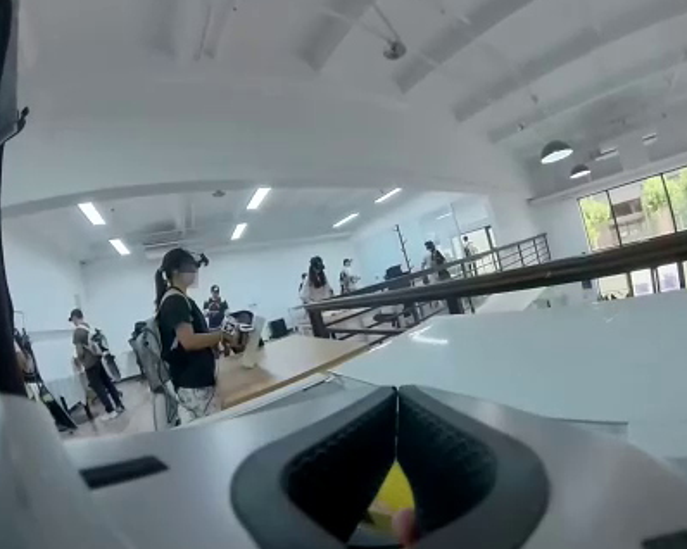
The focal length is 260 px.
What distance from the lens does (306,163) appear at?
2.604 meters

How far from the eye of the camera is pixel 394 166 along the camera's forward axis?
3.204 m

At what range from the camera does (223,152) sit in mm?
2192

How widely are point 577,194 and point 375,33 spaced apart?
500.6cm

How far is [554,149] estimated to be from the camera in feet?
9.148

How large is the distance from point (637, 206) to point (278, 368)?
21.634 ft

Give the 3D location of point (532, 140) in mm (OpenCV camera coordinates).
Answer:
(3917, -2894, 4220)

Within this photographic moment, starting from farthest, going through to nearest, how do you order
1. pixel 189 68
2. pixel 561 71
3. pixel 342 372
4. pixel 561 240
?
1. pixel 561 240
2. pixel 561 71
3. pixel 189 68
4. pixel 342 372

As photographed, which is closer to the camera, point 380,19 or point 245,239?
point 380,19

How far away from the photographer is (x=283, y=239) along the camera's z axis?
17.027 feet

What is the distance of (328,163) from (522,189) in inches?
191.24

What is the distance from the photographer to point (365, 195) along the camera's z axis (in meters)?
4.778

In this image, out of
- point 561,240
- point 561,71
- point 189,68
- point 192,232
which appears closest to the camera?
point 189,68

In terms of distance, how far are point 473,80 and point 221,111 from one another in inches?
139.17

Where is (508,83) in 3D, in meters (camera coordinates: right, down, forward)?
(2.471, -3.060, 2.992)

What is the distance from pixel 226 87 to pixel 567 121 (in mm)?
5874

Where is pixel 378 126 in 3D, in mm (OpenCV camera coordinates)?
(410, -1961, 3154)

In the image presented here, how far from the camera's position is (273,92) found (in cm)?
247.5

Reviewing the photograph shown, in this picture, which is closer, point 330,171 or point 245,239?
point 330,171

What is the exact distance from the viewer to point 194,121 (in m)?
2.063

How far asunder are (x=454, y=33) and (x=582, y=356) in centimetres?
389.7

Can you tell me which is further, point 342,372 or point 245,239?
point 245,239

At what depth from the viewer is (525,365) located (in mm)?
194
